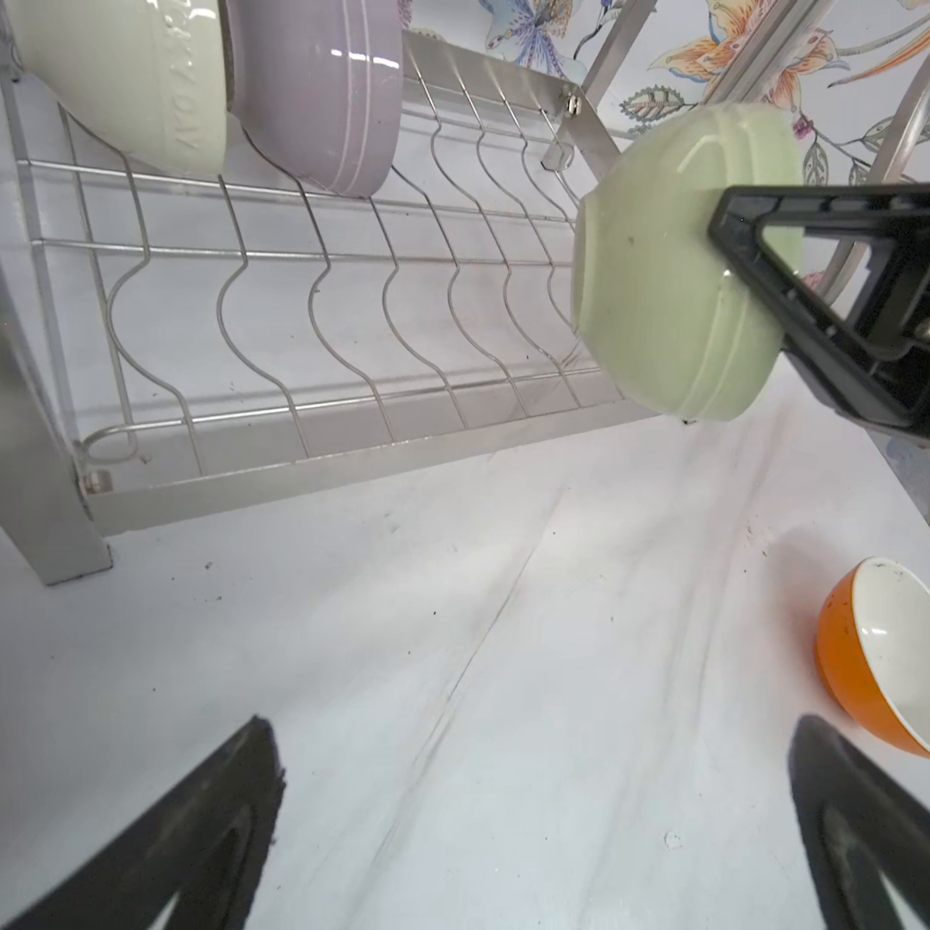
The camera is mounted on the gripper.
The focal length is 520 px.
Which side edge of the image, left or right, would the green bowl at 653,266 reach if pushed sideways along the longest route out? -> Left.
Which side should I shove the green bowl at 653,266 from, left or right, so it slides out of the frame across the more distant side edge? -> Right.
